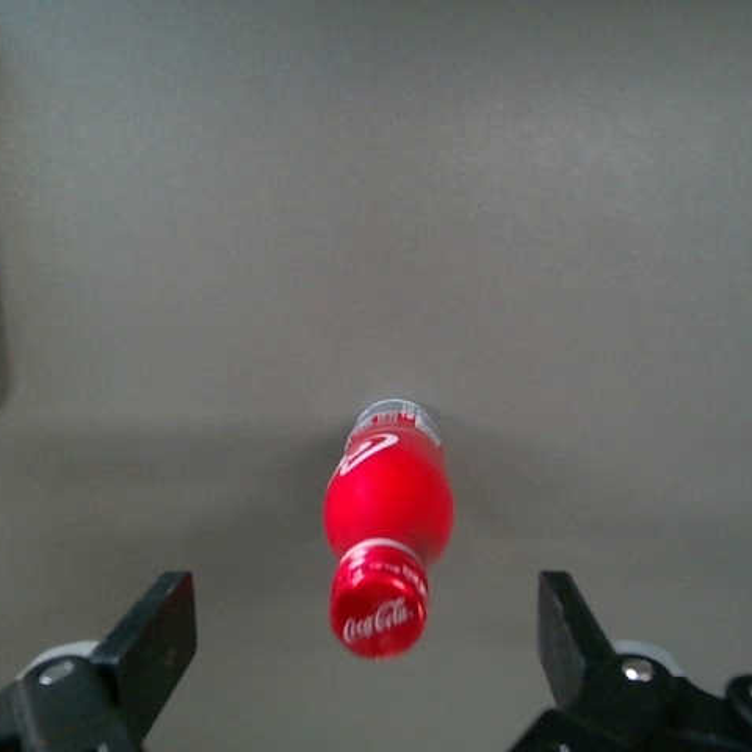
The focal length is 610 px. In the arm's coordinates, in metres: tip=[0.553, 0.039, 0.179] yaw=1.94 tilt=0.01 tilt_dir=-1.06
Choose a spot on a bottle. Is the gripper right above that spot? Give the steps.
Bottle: at (387, 502)
Spot straight below the gripper: (361, 570)
Error right in the image ≈ 0.006 m
Error up in the image ≈ 0.005 m
Image right, in the arm's axes = (cos(yaw), sin(yaw)) = (cos(1.94), sin(1.94)) = (-0.361, 0.933)
Image up, in the arm's axes = (-sin(yaw), cos(yaw)) = (-0.933, -0.361)
Move = error right × image right + error up × image up = 0.006 × (-0.361, 0.933) + 0.005 × (-0.933, -0.361) = (-0.007, 0.004) m
New position = tip + move = (0.553, 0.039) + (-0.007, 0.004) = (0.546, 0.043) m
Distance to move = √((-0.007)² + 0.004²) = 0.008 m
Lined up (within 0.02 m)? 0.008 < 0.02, so yes
